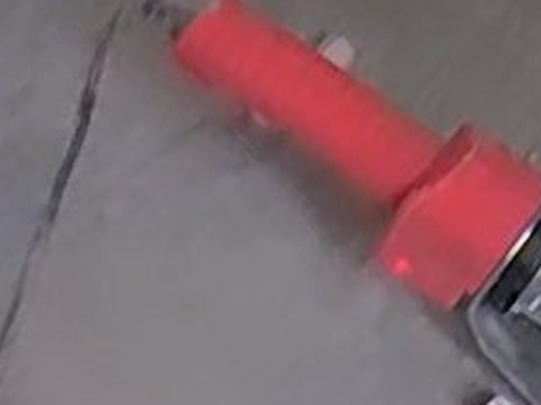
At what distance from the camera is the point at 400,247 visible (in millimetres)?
567

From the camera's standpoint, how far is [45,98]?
79.0 cm

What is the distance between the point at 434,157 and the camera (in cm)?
54.3

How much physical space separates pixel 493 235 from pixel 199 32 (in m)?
0.160

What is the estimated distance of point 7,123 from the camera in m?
0.771

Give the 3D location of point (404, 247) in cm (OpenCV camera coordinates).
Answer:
(5.5, 1.9, 56.3)

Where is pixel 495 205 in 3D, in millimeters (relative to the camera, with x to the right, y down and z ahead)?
(89, 1, 535)

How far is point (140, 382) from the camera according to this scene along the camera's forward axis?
64.8 centimetres

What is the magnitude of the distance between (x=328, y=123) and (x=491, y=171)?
71mm

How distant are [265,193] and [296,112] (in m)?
0.121

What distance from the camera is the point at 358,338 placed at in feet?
2.072

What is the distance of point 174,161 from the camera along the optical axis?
718mm

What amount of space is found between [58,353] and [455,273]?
8.35 inches

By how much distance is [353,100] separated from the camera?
562 mm

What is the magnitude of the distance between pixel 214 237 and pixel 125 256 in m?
0.045

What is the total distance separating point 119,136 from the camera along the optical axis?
0.727 metres

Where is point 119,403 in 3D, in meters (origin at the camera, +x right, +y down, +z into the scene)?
(-0.069, 0.093, 0.639)
